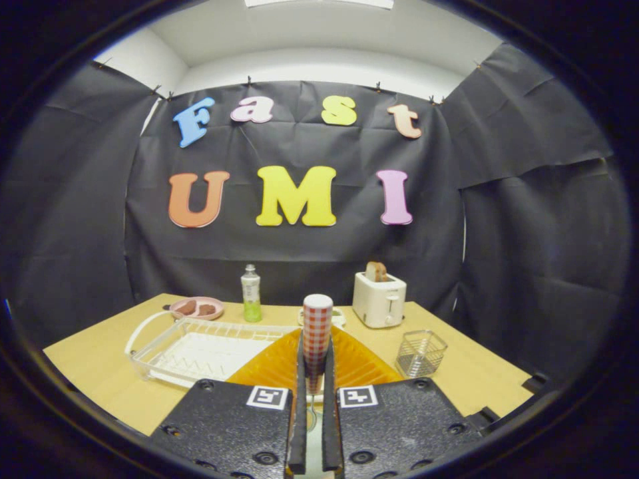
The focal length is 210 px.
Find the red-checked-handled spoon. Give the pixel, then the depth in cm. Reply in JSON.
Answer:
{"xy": [317, 332], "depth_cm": 9.3}

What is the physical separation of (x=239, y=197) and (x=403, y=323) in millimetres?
861

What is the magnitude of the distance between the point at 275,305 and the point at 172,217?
0.68 meters

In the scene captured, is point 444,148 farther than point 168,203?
Yes

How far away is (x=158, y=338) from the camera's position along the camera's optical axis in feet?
1.02

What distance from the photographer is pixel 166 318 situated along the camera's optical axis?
1.751 ft

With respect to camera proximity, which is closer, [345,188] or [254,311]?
[254,311]

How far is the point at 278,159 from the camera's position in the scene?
35.60 inches

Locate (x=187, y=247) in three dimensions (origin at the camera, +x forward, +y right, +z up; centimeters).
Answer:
(84.1, -59.9, -3.6)

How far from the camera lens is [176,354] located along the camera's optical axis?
335 millimetres

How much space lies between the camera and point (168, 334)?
1.152ft

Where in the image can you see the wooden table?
(90,362)

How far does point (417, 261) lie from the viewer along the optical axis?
95.9 centimetres

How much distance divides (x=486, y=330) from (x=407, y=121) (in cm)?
132.1

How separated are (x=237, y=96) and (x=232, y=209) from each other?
795 mm

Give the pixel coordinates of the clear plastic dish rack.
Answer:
[198, 352]

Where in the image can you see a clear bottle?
(250, 293)

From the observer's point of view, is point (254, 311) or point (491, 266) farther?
point (491, 266)

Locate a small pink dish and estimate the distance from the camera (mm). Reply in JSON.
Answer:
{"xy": [202, 311], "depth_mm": 630}

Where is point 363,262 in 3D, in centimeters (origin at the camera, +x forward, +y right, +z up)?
(92.8, 19.2, -11.5)

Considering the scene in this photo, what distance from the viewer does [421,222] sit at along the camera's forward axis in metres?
0.97

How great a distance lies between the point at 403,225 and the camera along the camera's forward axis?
96.1cm

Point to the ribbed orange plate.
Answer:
[277,366]
